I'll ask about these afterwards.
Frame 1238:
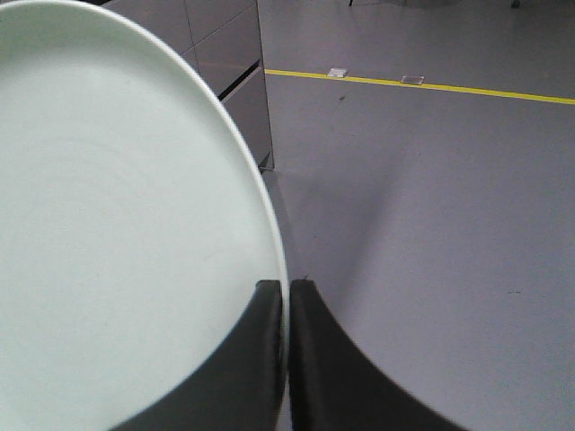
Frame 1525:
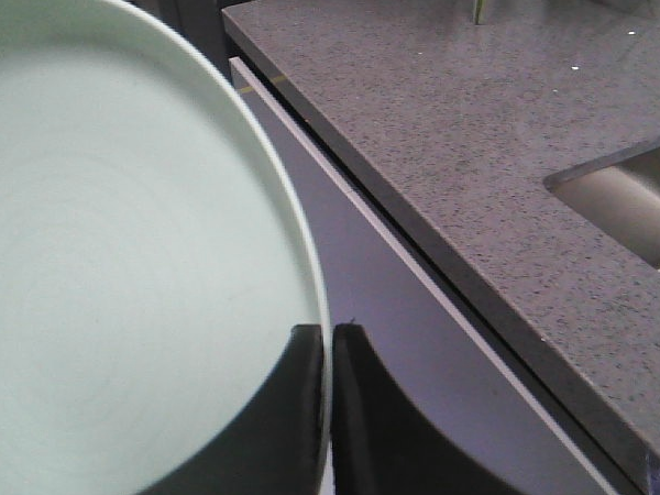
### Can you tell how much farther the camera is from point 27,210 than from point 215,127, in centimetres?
2.2 cm

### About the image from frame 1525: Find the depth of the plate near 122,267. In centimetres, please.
14.7 cm

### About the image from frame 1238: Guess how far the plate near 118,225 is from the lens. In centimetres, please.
15.0 cm

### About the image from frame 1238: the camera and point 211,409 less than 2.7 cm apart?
no

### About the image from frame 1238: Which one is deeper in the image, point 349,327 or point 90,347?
point 349,327

